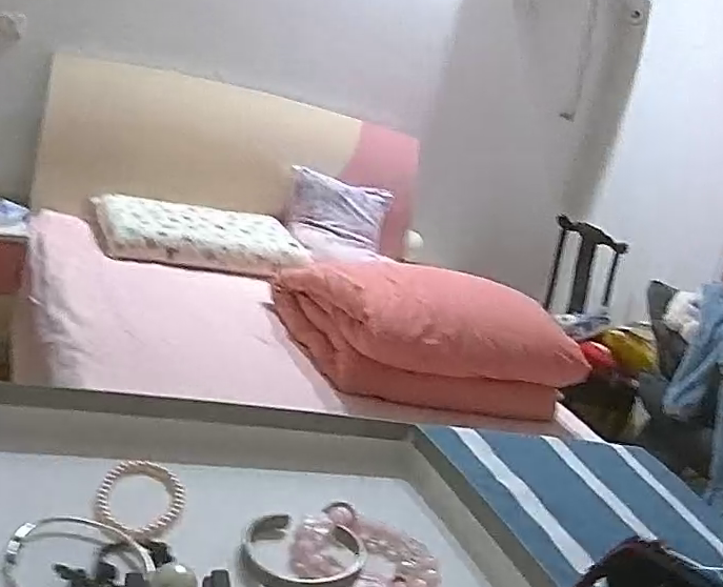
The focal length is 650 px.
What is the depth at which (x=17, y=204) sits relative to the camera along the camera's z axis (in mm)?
1996

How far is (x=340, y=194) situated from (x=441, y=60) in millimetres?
823

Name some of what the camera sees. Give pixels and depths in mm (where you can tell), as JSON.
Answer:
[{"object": "silver bangle", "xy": [64, 581]}, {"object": "pink pearl bracelet", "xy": [140, 497]}, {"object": "pink bead bracelet", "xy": [380, 565]}, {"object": "silver cuff", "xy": [301, 565], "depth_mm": 318}]

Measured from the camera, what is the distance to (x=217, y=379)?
125.5cm

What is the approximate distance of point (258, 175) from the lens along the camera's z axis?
2357 millimetres

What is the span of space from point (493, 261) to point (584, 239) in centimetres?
52.9

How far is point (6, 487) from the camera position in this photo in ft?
0.971

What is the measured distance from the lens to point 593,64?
10.325 ft

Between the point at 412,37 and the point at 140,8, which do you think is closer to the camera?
the point at 140,8

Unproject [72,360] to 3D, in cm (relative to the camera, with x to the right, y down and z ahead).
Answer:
(-54.7, 11.8, 113.9)

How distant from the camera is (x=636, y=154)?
3098mm

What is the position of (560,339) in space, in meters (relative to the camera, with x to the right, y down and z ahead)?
(0.513, 0.094, 1.604)

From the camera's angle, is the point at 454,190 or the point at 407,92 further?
the point at 454,190

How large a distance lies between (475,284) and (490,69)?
5.133 ft

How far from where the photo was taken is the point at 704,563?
0.521 m

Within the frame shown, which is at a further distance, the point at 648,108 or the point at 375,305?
the point at 648,108

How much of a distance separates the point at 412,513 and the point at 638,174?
10.168ft

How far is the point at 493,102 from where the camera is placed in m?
2.890
